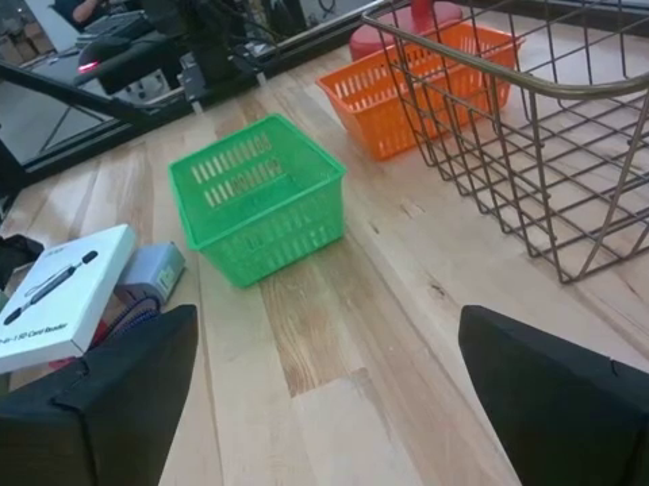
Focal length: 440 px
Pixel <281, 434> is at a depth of 22.1 centimetres.
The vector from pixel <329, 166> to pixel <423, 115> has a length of 9.4 centimetres.
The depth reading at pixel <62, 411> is 5.5 centimetres.
